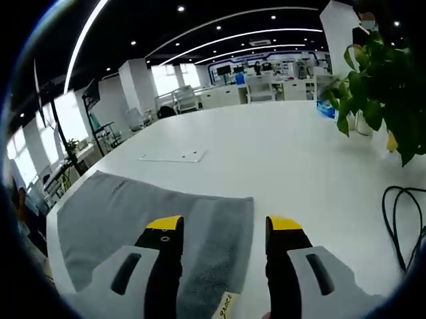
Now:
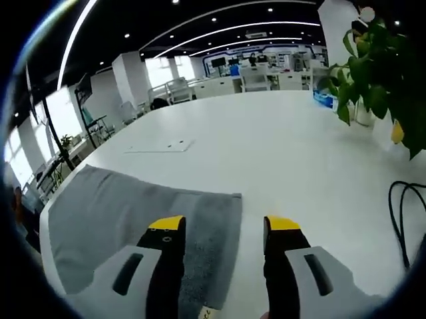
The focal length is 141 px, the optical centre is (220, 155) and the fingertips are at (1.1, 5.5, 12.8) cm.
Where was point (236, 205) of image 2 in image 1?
[249, 208]
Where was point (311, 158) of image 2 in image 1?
[313, 167]
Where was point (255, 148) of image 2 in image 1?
[263, 159]
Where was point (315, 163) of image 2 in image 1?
[317, 171]
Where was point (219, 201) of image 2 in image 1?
[233, 205]
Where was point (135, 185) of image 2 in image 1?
[152, 191]
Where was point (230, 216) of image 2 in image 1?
[244, 218]
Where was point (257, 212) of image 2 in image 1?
[266, 214]
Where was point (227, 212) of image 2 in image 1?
[241, 215]
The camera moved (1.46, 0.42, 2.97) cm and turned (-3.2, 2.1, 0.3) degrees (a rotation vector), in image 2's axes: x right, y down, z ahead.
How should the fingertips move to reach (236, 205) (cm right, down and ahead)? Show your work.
Match in image 1: (249, 208)
Lens distortion: small
Without the rotation = (249, 208) rotated by (3.2, -2.1, -0.3) degrees = (243, 199)
Shift in x = 243 - 236 = 7 px, too small to triangulate
Depth by eye: about 16.7 cm
Right of the camera: about 2.0 cm
Down from the camera: about 6.3 cm
Offset = (right, down, depth) - fingertips = (2.0, 6.3, 16.7) - (1.1, 5.5, 12.8) = (0.9, 0.8, 3.9) cm
Between the fingers? no
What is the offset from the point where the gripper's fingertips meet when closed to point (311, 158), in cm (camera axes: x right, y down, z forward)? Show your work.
Match in image 1: (313, 167)
Lens distortion: too large to triangulate
Depth by eye: about 20.3 cm
Right of the camera: about 15.5 cm
Down from the camera: about 0.6 cm
Offset = (right, down, depth) - fingertips = (15.5, 0.6, 20.3) - (1.1, 5.5, 12.8) = (14.4, -4.9, 7.5) cm
Between the fingers? no
